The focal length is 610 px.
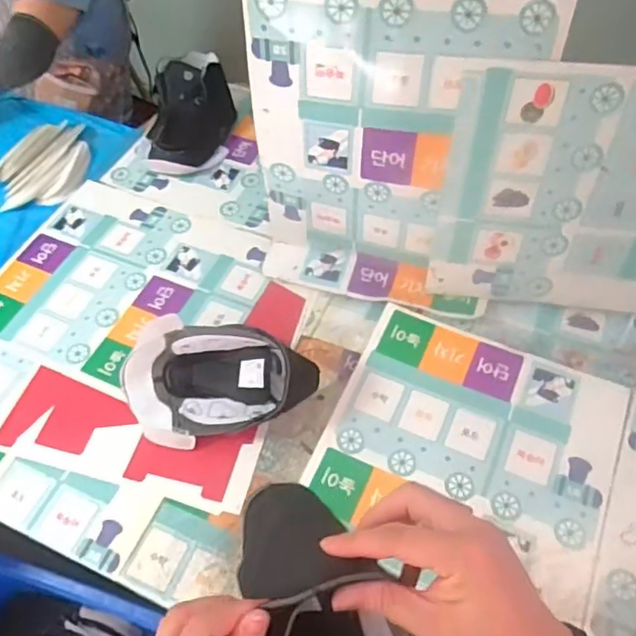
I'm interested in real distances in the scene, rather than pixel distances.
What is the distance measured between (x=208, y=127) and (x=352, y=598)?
1074 millimetres

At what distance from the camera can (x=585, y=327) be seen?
1.001m

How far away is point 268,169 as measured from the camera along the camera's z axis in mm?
941

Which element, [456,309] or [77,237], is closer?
[456,309]

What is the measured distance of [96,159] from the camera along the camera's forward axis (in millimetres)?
1292

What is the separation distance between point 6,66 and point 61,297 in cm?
61.0

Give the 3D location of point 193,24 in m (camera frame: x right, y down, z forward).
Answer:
(-0.406, -0.957, 1.980)

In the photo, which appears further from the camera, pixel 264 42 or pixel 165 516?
pixel 165 516

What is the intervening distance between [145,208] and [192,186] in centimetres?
10.3

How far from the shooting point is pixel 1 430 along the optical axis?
938 millimetres

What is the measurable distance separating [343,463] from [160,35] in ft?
5.429

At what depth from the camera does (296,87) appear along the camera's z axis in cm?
80.8

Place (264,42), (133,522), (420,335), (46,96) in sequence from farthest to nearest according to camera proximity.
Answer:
1. (46,96)
2. (420,335)
3. (133,522)
4. (264,42)

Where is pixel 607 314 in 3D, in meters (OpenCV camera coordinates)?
(0.476, -0.006, 0.998)

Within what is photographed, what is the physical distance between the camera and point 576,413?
890mm

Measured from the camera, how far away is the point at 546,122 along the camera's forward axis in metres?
0.784

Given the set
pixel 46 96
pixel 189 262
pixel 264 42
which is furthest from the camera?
pixel 46 96

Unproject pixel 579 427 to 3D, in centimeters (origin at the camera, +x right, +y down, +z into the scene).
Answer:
(37.8, 15.9, 87.8)

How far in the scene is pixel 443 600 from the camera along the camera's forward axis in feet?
1.190

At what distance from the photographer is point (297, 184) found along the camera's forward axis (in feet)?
3.116

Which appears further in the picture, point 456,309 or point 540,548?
point 456,309

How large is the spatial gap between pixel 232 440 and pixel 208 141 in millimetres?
663

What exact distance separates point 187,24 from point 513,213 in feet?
5.025
